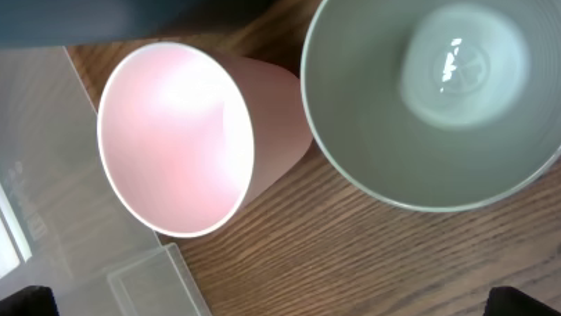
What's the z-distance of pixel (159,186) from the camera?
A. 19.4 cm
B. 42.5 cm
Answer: A.
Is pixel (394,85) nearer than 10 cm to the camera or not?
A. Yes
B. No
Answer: B.
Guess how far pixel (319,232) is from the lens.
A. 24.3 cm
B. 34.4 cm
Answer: A.
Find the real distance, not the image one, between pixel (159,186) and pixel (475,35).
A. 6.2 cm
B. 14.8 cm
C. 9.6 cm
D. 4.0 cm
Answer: B.
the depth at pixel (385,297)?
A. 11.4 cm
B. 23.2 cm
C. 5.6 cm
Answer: B.
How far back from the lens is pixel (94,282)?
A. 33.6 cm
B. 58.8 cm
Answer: A.
